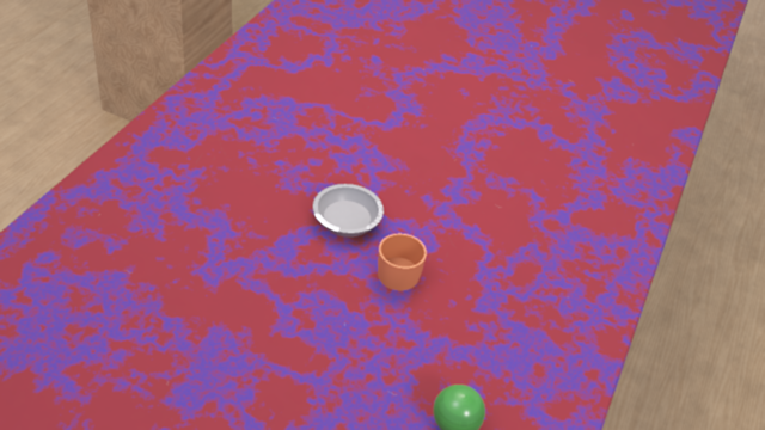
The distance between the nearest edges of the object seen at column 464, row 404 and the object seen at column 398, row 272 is 119 mm.
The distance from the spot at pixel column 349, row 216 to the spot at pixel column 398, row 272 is 99 mm.
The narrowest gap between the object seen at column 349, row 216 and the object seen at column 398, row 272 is 28 mm.
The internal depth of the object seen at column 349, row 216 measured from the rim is 12 mm.
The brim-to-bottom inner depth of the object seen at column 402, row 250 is 28 mm.
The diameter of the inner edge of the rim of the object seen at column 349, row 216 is 58 mm.
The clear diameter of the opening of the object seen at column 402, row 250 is 39 mm.
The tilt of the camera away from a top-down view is 46°.
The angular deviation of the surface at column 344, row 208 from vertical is 90°.
